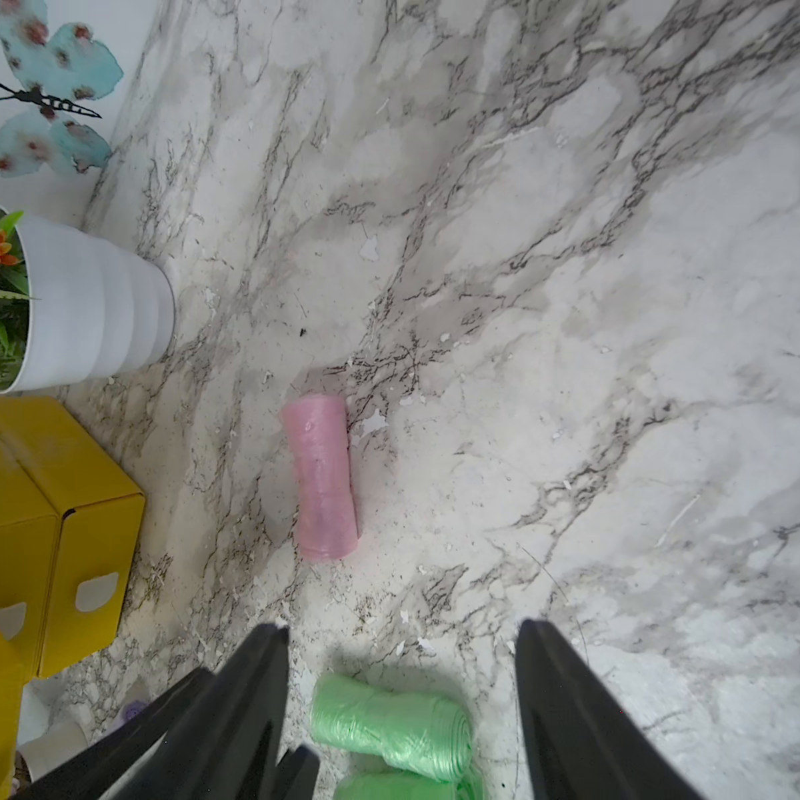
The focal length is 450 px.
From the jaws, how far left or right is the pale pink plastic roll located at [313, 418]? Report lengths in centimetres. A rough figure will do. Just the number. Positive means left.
5
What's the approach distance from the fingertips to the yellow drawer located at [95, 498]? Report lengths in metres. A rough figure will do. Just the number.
0.27
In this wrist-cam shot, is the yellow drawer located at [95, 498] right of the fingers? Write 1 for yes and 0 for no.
0
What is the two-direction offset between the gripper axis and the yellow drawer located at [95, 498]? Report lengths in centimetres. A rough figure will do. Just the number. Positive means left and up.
[27, -17]
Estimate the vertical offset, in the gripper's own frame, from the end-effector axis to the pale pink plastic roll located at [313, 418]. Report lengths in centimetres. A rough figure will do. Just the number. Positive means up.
-5
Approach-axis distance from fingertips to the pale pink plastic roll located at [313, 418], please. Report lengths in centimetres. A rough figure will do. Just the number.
19
